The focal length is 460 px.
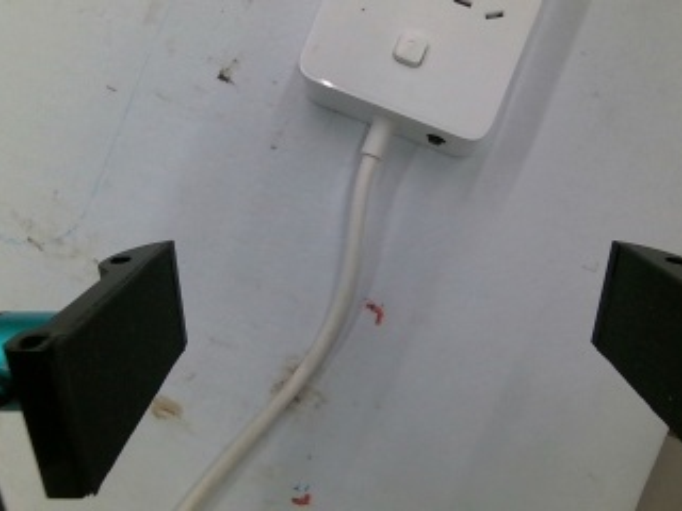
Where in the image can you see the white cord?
[337,320]

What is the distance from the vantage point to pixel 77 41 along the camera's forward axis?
9.20 inches

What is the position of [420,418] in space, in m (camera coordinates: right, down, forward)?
(0.038, 0.077, 0.217)

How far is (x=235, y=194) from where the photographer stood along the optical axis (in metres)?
0.23

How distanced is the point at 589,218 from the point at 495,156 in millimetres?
52

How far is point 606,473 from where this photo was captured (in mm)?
211

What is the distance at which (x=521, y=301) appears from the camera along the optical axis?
215mm

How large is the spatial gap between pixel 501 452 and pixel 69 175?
0.25m

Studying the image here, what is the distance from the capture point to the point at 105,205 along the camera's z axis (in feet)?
0.76

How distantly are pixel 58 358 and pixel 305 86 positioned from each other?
0.17m

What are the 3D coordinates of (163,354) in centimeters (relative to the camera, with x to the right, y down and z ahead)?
(-3.6, 2.0, 9.4)

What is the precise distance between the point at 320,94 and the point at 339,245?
0.07 metres

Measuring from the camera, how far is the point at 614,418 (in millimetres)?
211

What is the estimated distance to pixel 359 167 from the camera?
222mm

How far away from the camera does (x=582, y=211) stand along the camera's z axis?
0.21 metres
